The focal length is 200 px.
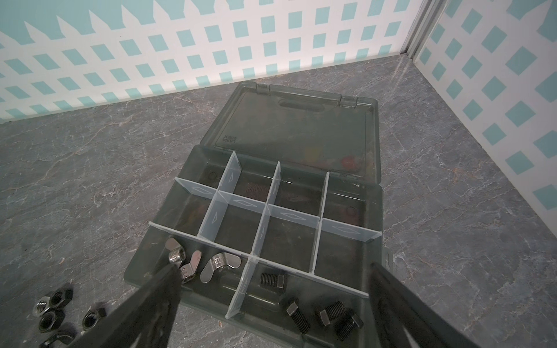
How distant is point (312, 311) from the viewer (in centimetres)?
24.7

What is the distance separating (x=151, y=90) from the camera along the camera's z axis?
1.678ft

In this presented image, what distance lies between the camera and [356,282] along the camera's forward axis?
258mm

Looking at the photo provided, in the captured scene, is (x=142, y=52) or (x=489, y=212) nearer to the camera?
(x=489, y=212)

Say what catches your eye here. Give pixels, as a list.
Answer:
- containers (373, 211)

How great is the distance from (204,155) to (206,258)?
6.26 inches

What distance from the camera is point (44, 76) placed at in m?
0.452

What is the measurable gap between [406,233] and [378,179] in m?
0.082

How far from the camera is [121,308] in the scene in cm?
6.7

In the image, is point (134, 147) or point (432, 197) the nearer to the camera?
point (432, 197)

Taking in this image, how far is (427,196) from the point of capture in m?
0.309

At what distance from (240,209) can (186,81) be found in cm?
37.6

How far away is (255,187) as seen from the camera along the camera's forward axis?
33.5cm

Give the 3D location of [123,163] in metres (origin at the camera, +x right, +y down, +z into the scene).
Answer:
(-0.297, -0.008, 0.383)

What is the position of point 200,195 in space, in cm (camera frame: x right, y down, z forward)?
(-12.4, 4.2, 33.1)

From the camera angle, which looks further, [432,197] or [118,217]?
[118,217]

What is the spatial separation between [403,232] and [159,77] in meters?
0.602

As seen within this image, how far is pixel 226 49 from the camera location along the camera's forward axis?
46.3cm
